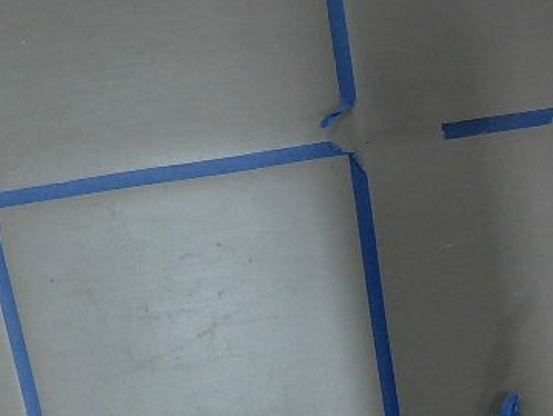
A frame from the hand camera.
<question>Could you work out the distance between the surface at [122, 68] and the surface at [187, 5], in cm?</question>
<answer>5.6 cm</answer>
<question>the depth at the surface at [313, 369], in cm?</question>
<answer>48.4 cm</answer>
<question>Given 76 cm, is the surface at [382, 253] nearer the camera than that?</question>
<answer>Yes</answer>
<question>how far away is the surface at [79, 330] from the camera in this shot
Give it in cm.</question>
<answer>48.7 cm</answer>
